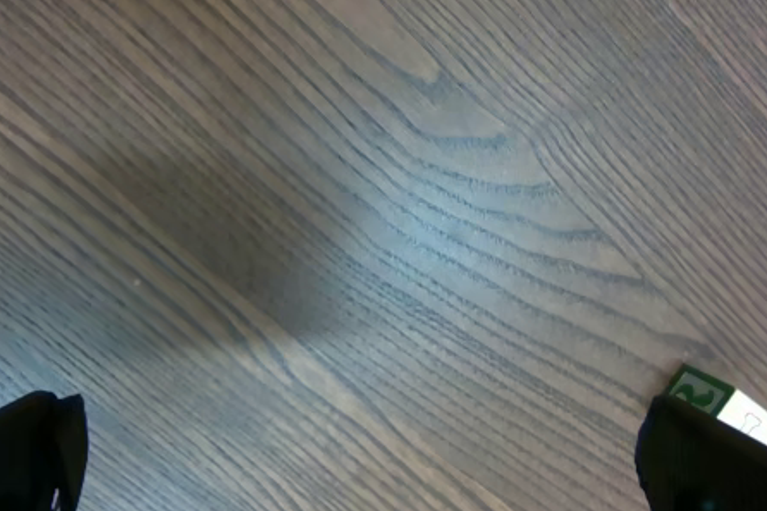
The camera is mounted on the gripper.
Relative to the end effector, the single green-marked cube at <719, 400> falls on the right.
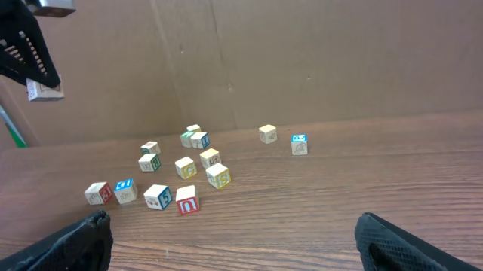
Relative to the end effector, the red-lettered cube falls on the left.
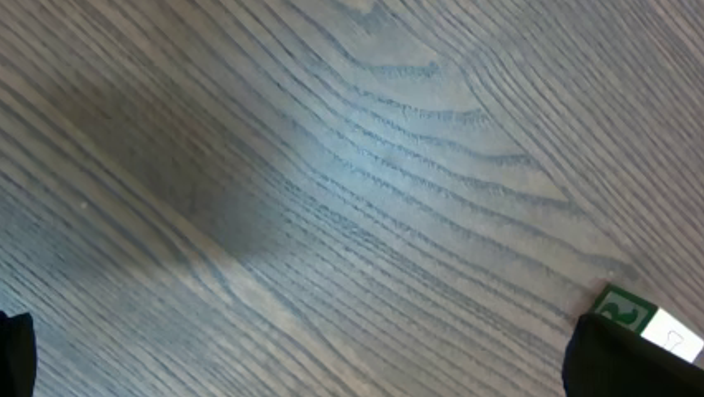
Relative to the end effector, the green-faced cube at <622, 308> falls on the right.
